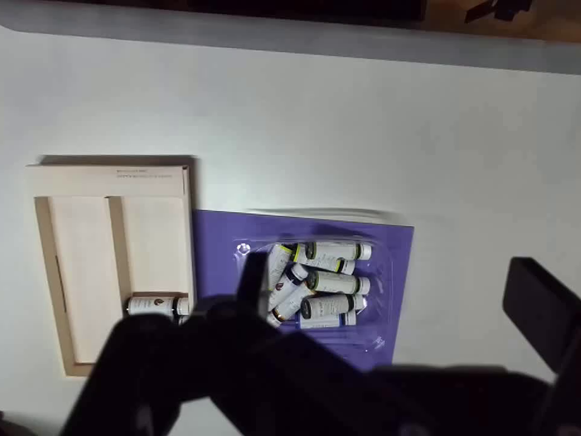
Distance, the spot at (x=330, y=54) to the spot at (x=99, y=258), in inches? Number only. 14.8
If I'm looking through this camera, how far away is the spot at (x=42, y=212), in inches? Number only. 21.4
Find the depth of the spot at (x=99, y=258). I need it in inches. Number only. 22.4
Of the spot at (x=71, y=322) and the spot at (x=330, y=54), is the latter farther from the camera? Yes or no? no
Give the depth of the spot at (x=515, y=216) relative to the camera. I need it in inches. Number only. 21.7
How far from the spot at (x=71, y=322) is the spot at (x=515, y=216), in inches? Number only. 23.3
